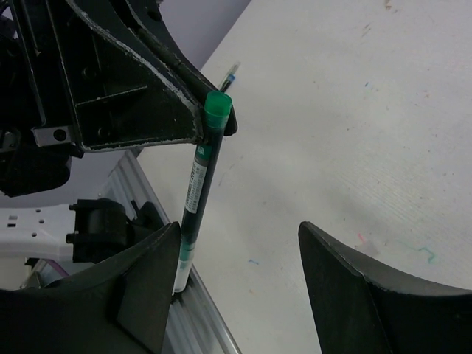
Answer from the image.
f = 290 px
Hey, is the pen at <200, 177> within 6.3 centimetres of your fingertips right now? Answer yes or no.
yes

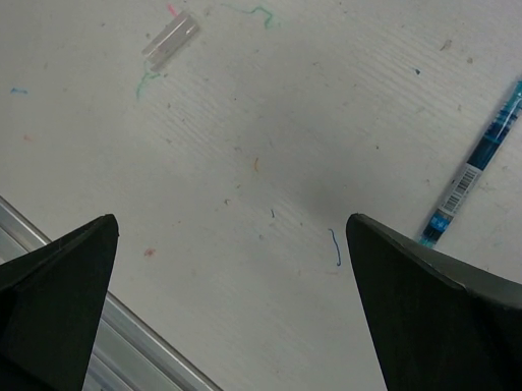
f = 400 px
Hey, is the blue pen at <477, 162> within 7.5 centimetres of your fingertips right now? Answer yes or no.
no

